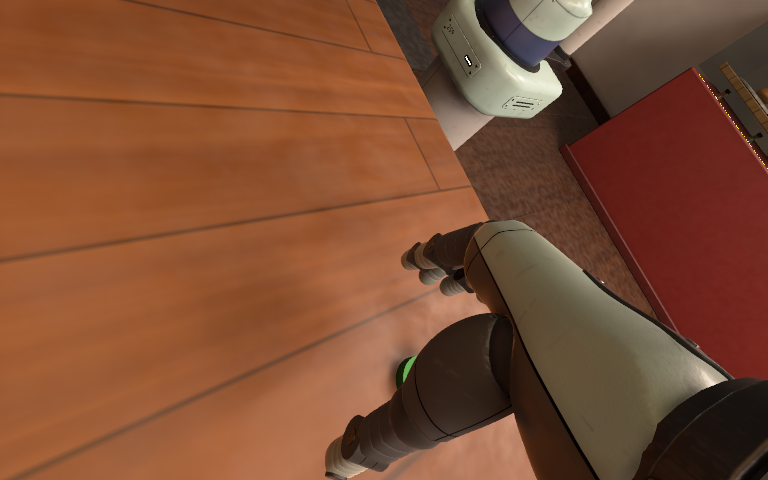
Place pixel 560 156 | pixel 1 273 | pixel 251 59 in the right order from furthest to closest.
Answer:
pixel 560 156, pixel 251 59, pixel 1 273

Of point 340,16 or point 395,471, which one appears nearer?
point 395,471

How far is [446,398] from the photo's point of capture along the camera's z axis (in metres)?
0.097

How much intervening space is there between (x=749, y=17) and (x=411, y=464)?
4460 millimetres

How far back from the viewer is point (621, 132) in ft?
7.761

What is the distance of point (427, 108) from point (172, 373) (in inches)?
15.45

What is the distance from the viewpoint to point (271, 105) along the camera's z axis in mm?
294

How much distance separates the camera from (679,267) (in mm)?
2272

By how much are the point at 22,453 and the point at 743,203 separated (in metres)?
2.982

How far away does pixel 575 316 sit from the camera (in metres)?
0.077

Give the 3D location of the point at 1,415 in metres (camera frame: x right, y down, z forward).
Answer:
(-0.166, 0.076, 0.143)

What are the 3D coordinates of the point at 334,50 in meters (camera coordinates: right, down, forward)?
(-0.056, -0.215, 0.375)

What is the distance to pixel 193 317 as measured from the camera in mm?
197

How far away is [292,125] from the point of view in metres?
0.298

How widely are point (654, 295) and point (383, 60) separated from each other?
9.345 feet

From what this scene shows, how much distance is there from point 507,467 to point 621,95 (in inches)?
173.29

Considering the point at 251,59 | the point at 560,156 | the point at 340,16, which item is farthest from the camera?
the point at 560,156

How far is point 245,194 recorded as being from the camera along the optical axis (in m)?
0.246

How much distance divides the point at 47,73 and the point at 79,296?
0.483 feet

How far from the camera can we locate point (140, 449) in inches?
6.39

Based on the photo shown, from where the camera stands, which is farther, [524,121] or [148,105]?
[524,121]

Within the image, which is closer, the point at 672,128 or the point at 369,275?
the point at 369,275

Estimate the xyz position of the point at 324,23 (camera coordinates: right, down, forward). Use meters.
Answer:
(-0.069, -0.253, 0.386)
